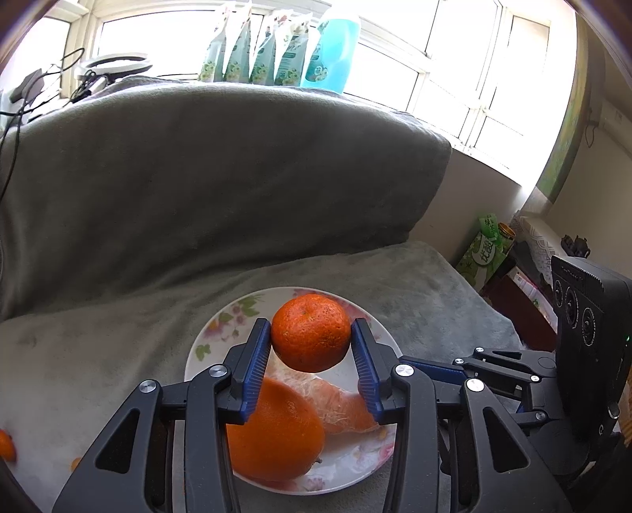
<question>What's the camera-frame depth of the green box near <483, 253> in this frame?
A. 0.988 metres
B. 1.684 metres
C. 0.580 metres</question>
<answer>C.</answer>
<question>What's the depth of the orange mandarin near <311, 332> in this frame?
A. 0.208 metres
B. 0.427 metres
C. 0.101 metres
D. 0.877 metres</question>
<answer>C.</answer>
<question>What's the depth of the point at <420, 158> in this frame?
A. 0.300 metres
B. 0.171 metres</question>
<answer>A.</answer>
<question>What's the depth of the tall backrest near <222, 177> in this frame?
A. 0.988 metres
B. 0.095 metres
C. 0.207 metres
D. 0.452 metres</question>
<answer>C.</answer>
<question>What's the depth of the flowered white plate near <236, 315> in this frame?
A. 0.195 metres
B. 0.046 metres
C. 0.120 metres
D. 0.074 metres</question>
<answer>A.</answer>
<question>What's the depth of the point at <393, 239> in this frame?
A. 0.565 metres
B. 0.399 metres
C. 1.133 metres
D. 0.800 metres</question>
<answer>B.</answer>
